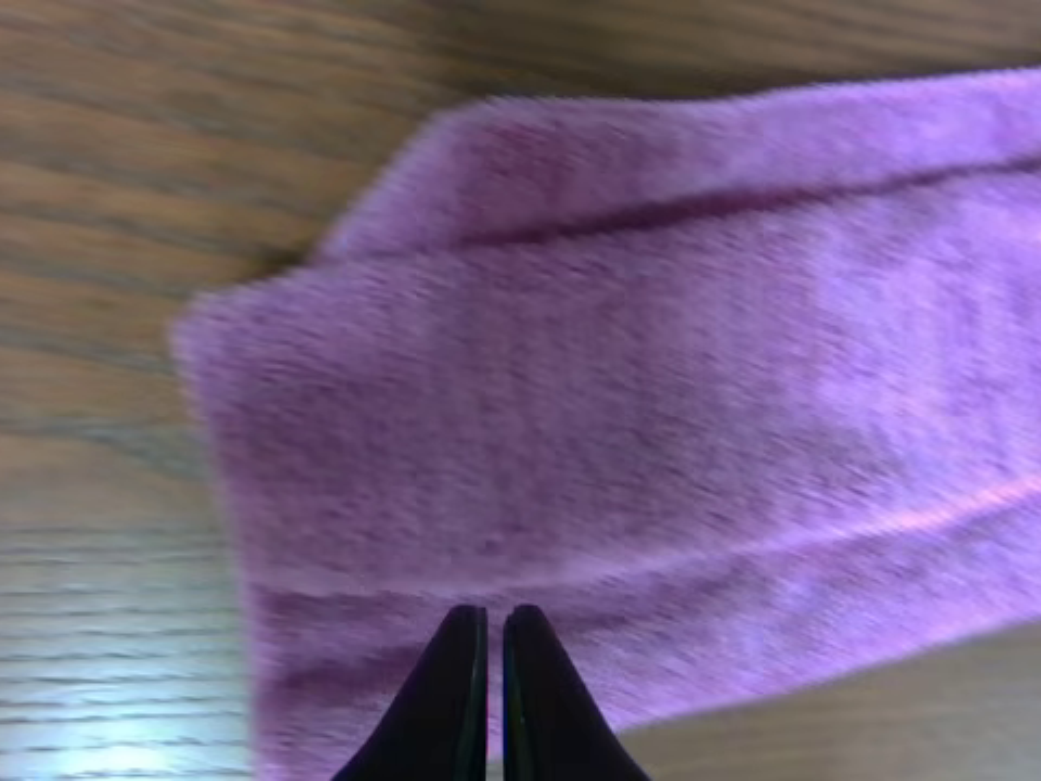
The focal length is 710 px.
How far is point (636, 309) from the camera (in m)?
0.14
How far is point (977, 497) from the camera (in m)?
0.16
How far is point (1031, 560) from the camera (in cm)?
16.4
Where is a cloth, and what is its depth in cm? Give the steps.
Position in the image: (705, 376)
Endpoints: (661, 103), (759, 694)
Span in pixels = √((759 − 661)² + (694 − 103)²) = 599 px
Real span ≈ 12.7 cm
Depth = focal length × real span ÷ span in pixels = 710 × 12.7 ÷ 599 = 15.1 cm
